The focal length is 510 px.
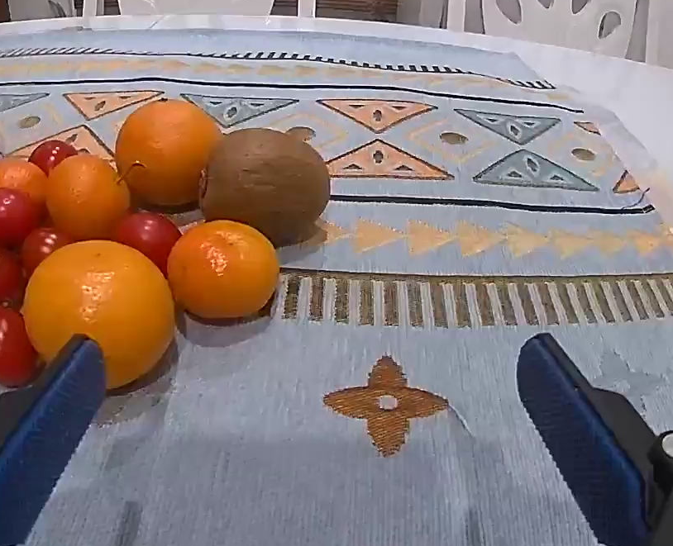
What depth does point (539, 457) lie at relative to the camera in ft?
0.55

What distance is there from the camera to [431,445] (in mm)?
171

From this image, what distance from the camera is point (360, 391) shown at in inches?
7.35

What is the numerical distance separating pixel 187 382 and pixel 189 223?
95mm

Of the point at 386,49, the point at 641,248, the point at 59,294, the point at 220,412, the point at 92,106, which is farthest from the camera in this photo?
the point at 386,49

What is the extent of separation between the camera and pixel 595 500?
76mm

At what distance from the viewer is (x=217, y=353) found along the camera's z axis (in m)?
0.19

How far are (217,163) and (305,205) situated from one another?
43 mm

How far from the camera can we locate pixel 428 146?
1.030 feet

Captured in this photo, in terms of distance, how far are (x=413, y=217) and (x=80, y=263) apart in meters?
0.17

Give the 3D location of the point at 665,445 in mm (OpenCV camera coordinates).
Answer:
(54, 31, 68)

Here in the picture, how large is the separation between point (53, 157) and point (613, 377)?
0.955 ft

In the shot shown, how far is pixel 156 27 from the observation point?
1.678 ft

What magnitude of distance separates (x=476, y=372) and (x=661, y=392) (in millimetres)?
86

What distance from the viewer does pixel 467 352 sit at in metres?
0.20

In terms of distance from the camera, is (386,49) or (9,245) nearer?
(9,245)

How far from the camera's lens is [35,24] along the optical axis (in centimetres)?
53.3

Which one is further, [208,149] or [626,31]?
[626,31]

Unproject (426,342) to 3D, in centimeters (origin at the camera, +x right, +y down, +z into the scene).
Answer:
(3.7, 2.9, 20.6)

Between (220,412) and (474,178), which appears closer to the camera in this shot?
(220,412)

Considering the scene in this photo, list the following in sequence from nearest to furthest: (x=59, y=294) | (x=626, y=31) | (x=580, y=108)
(x=59, y=294)
(x=580, y=108)
(x=626, y=31)

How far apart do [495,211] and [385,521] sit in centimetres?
18.1

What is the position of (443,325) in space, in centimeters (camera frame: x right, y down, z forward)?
(4.5, 2.3, 21.3)
